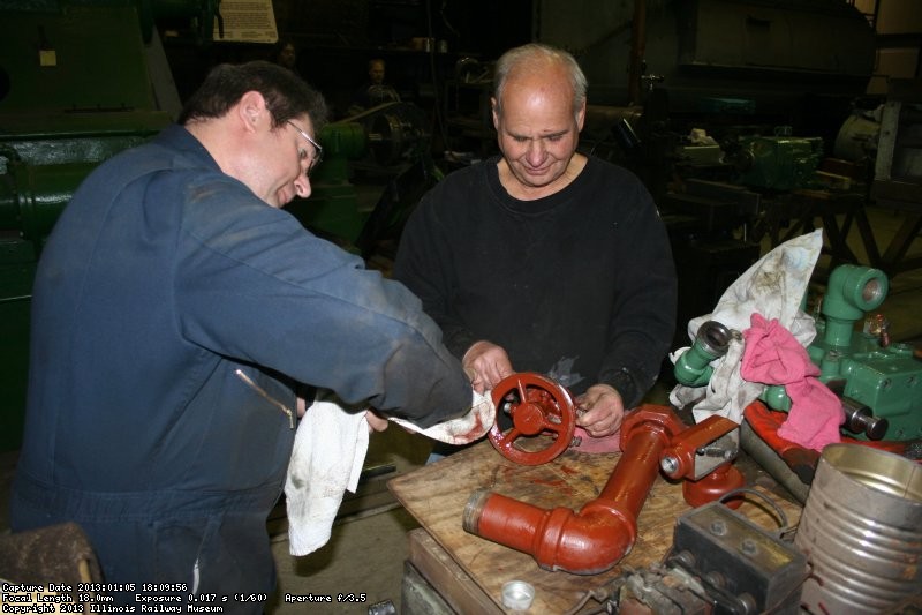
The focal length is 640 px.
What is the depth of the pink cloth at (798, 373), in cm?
125.7
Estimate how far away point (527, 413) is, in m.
1.260
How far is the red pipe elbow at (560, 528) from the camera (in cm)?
94.4
